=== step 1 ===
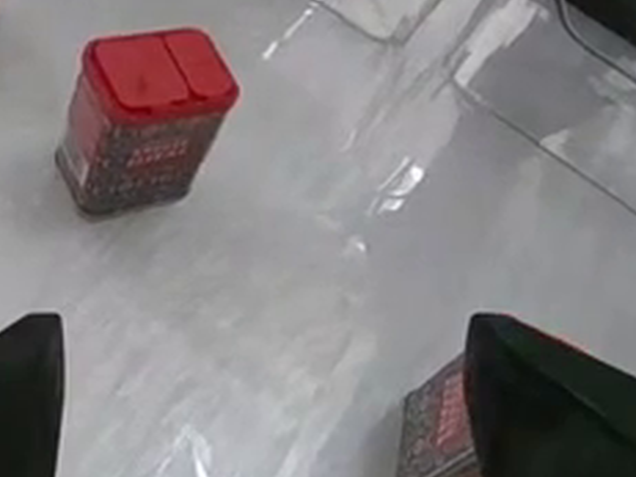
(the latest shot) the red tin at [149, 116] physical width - 2.7 in
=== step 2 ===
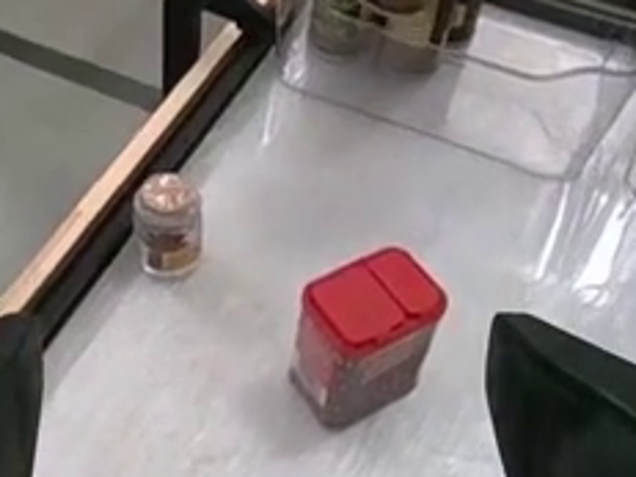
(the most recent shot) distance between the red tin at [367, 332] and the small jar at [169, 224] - 5.6 in
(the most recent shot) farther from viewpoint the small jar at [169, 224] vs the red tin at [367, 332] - the small jar
